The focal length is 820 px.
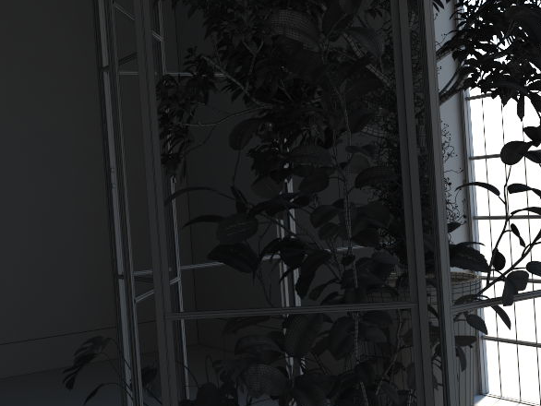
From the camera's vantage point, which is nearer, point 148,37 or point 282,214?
point 148,37

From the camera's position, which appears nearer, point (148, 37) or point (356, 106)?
point (148, 37)

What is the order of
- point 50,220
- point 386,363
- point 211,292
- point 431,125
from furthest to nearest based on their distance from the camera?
1. point 211,292
2. point 50,220
3. point 386,363
4. point 431,125

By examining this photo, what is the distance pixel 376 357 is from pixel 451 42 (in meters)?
1.31

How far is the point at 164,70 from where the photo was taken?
3.74m

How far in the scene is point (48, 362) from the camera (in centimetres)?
770

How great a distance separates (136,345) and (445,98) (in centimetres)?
162

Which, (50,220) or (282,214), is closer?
(282,214)

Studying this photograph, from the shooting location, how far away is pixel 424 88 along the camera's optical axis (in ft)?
8.06

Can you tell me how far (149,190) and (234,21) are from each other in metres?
0.76

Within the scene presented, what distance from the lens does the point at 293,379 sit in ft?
8.28

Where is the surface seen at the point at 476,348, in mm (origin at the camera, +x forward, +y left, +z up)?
(5859, -1459, -1031)

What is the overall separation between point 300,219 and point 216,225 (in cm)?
143

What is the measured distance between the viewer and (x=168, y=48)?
852 cm

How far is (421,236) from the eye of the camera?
2.43 meters

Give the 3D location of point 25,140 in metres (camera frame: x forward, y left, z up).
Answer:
(7.64, 2.31, 0.59)

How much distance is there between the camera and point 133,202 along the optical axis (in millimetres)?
8243

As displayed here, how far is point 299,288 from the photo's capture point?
3.28 meters

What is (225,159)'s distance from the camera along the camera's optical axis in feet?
26.0

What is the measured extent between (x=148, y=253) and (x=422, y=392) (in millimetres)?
6104

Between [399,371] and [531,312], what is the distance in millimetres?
2322

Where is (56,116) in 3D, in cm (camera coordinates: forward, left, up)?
(782, 206, 83)

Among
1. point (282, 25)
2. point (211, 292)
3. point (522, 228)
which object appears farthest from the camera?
point (211, 292)
